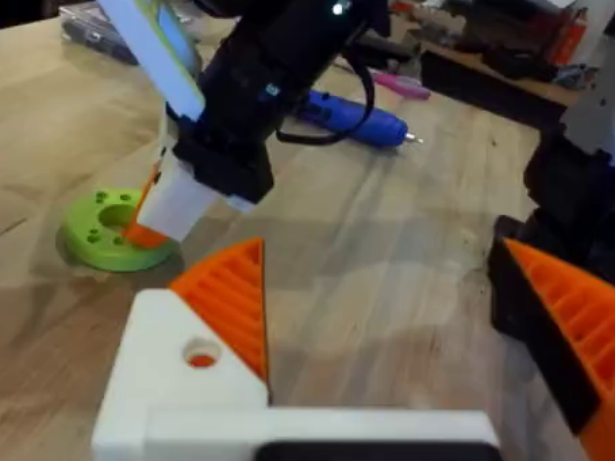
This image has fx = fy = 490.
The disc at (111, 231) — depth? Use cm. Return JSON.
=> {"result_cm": 36.8}
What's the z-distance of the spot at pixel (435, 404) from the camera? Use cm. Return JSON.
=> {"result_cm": 35.6}
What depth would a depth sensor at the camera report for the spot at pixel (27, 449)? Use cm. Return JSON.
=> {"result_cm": 24.6}
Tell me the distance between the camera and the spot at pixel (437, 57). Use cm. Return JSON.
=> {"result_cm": 193.3}
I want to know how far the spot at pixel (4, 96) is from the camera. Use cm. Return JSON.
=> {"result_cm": 51.8}
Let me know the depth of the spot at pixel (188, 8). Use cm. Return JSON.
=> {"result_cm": 85.2}
